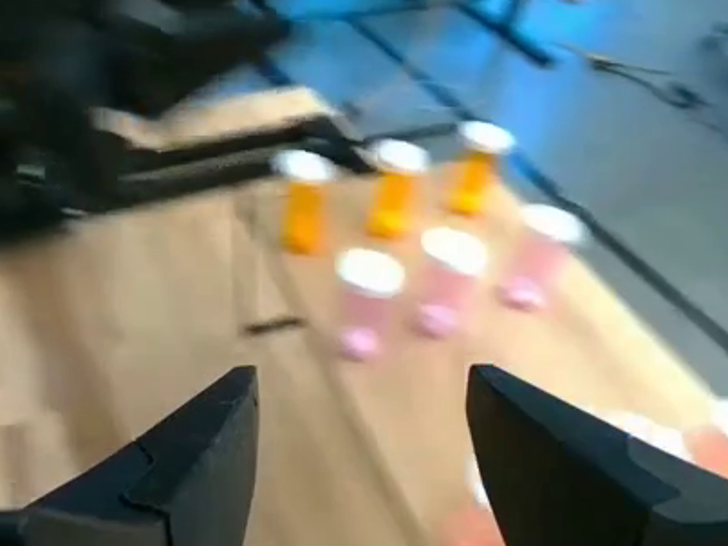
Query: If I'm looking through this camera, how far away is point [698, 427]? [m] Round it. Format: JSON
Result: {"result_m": 0.32}
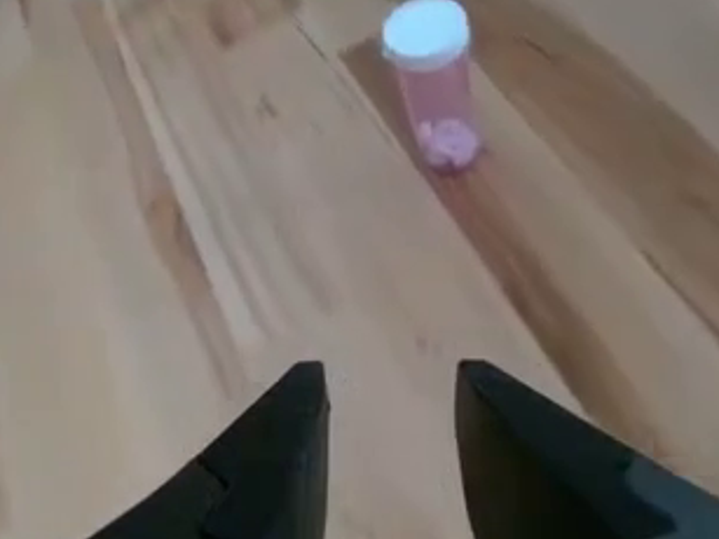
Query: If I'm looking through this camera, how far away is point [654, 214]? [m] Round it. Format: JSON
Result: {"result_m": 0.25}
